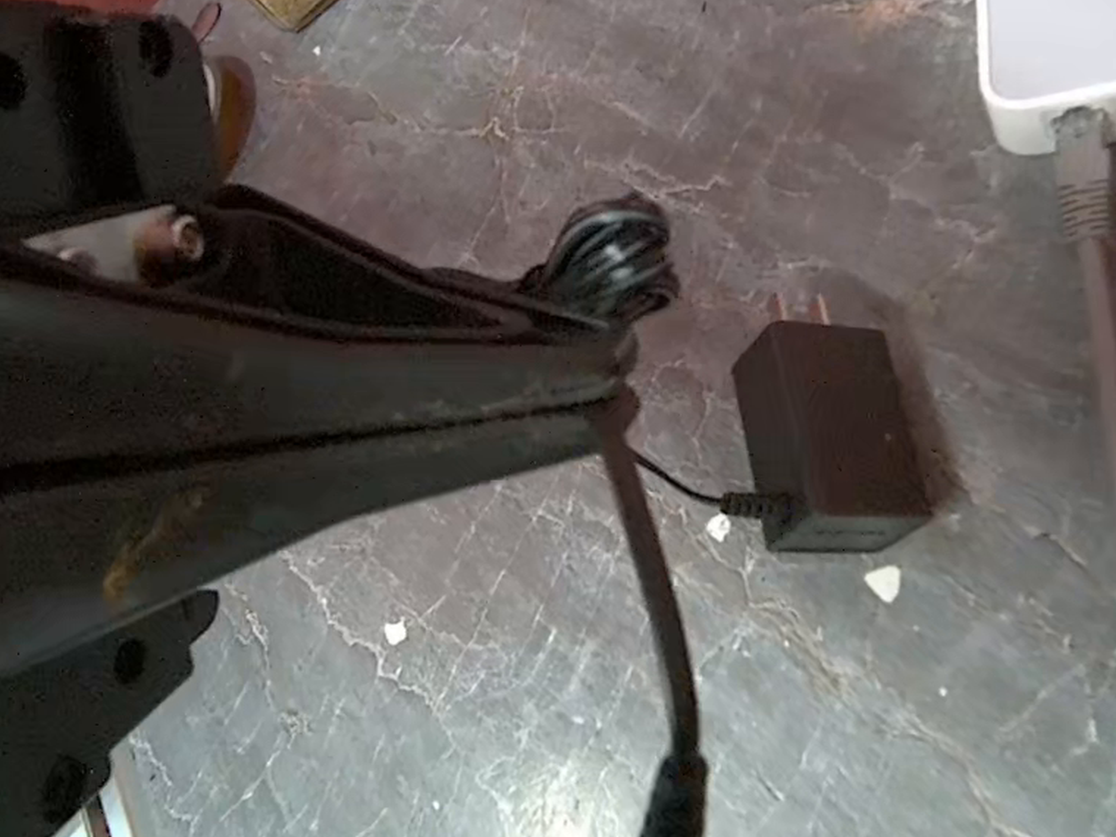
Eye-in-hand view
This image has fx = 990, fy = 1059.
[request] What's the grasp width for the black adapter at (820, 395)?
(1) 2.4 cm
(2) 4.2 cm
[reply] 2
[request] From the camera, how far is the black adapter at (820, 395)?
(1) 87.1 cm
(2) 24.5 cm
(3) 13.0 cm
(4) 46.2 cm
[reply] 2
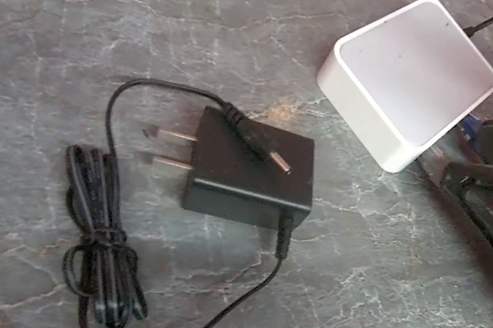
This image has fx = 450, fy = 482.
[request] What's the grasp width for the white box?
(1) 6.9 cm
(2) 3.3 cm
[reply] 1
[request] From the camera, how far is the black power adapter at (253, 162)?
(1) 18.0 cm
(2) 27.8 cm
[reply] 1
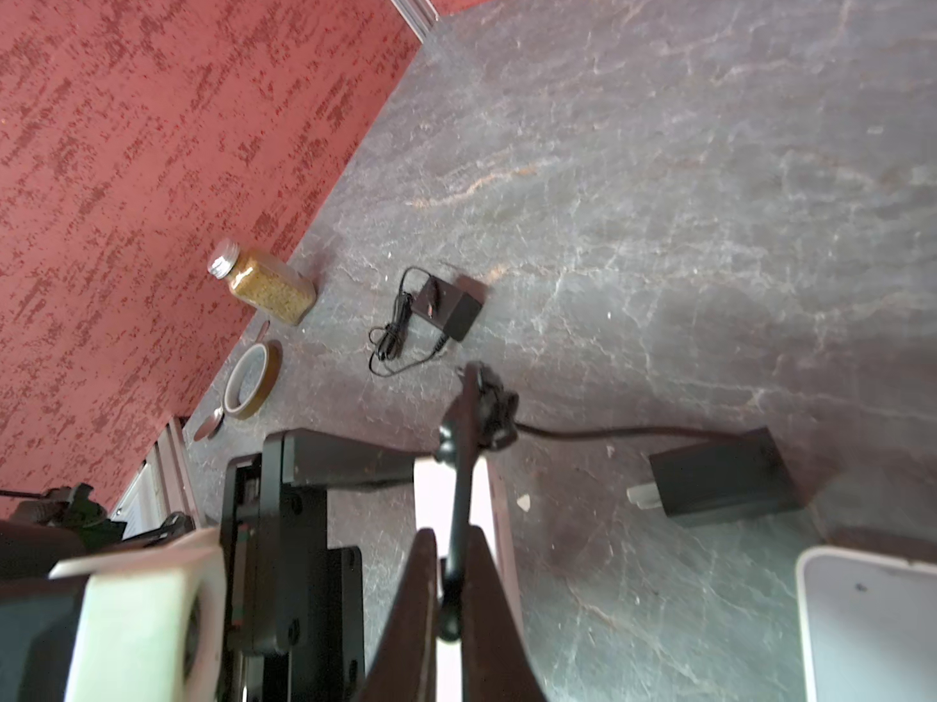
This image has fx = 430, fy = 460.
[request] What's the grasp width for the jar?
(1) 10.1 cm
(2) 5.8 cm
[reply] 2
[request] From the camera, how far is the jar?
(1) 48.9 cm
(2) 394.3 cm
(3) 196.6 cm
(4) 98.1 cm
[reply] 1
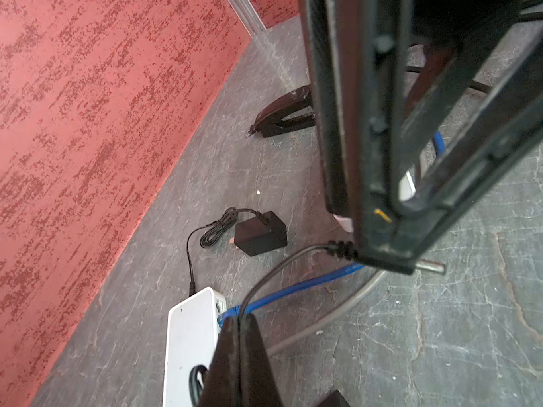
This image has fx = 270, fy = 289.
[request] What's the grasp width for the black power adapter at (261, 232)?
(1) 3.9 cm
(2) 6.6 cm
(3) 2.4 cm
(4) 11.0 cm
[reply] 1
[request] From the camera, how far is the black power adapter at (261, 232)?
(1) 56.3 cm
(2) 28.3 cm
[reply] 2
